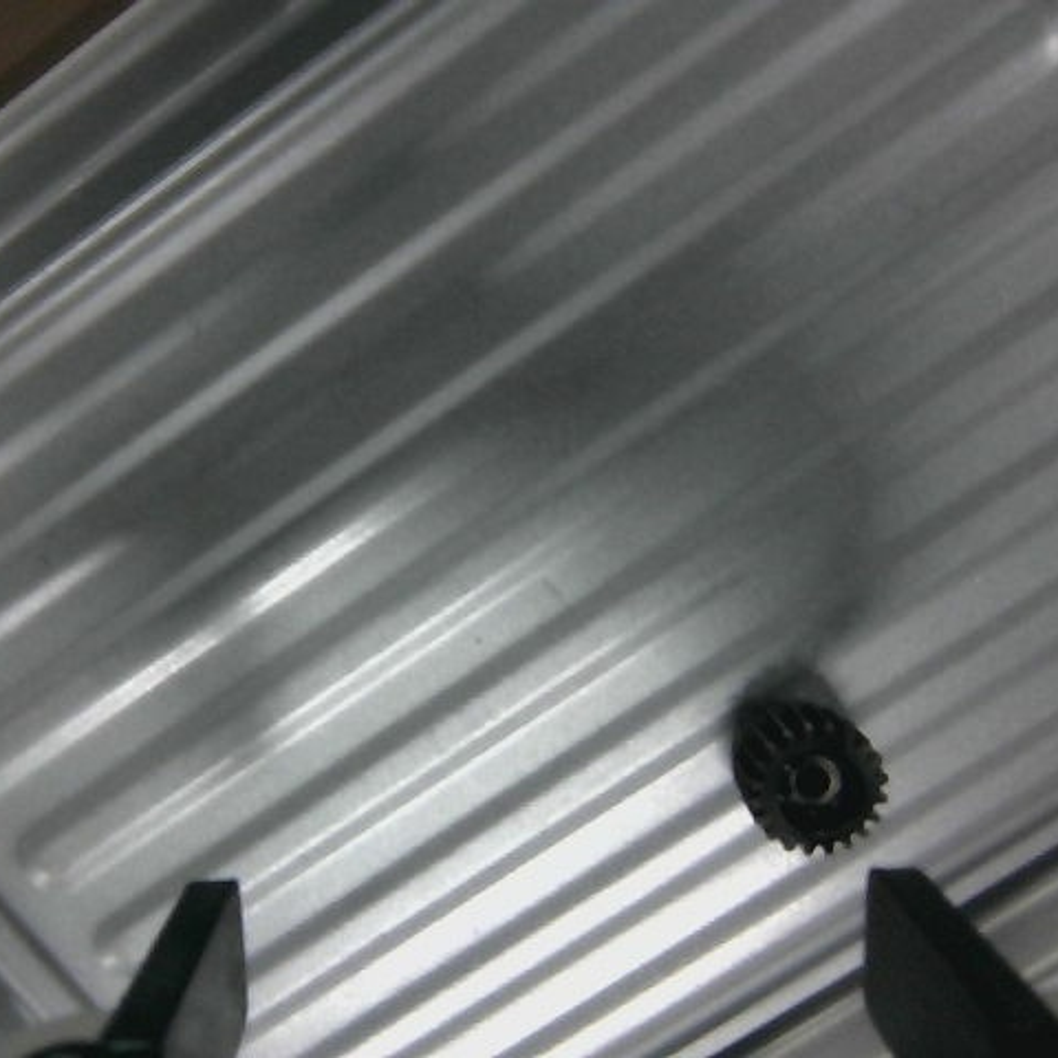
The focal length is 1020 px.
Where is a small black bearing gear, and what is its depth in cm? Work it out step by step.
Position in the image: (812, 781)
Endpoints: (747, 803), (854, 726)
Span in pixels = √((854 − 747)² + (803 − 726)²) = 132 px
True span ≈ 2.0 cm
Depth = focal length × true span / span in pixels = 1020 × 2.0 / 132 = 15.5 cm
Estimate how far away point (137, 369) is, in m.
0.151
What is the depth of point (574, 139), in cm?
14.6
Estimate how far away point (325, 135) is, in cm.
14.5
